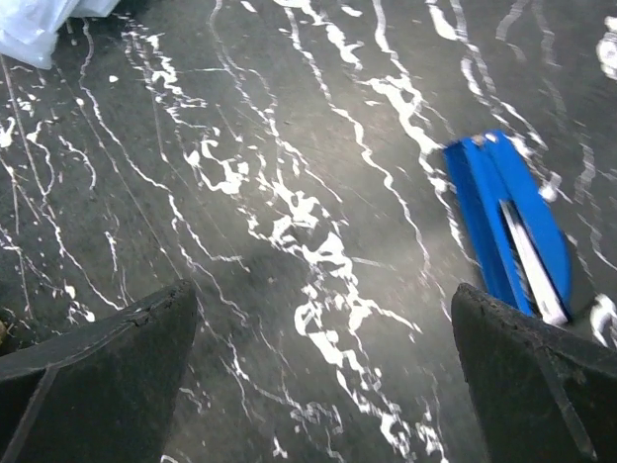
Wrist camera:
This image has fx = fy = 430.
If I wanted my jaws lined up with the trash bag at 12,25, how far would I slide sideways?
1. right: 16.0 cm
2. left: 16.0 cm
2.
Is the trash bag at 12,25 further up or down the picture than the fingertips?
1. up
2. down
1.
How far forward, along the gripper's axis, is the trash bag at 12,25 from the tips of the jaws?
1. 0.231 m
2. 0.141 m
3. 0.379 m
2.
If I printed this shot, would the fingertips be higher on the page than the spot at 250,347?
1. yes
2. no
1.
